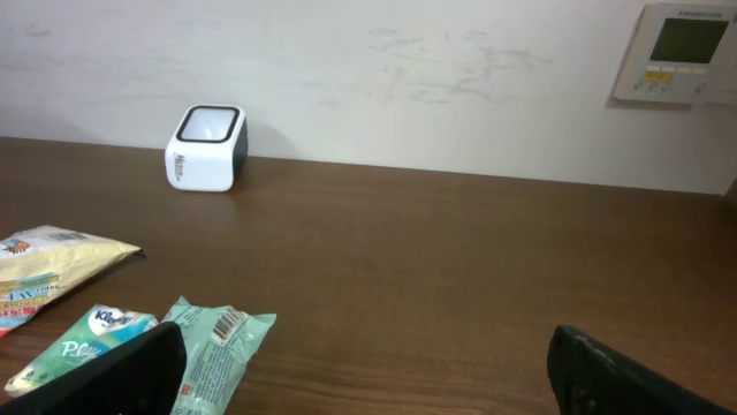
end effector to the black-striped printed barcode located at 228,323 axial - 13.5 centimetres
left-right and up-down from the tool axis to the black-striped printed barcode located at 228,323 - left 9.8 centimetres and down 11.6 centimetres
